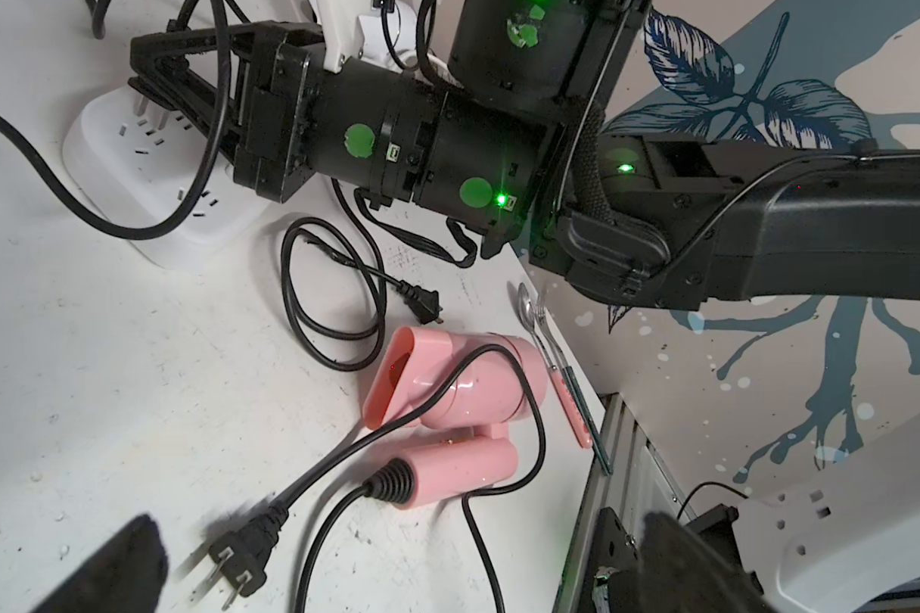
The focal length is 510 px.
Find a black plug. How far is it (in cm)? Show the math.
Pixel: (242, 549)
Endpoints: (210, 544), (266, 563)
Size in the image = sqrt((266 - 210)**2 + (563 - 544)**2) = 59 px
Actual size ~ 2.7 cm
Distance from the camera = focal length * actual size / size in the image = 510 * 2.7 / 59 = 23.3 cm
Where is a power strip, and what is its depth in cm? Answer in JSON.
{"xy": [131, 146], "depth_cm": 26.8}
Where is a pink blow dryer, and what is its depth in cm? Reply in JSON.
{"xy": [464, 464], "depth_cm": 35.0}
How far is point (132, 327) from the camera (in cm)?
25.7
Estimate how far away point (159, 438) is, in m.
0.24
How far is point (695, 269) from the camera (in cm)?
22.3
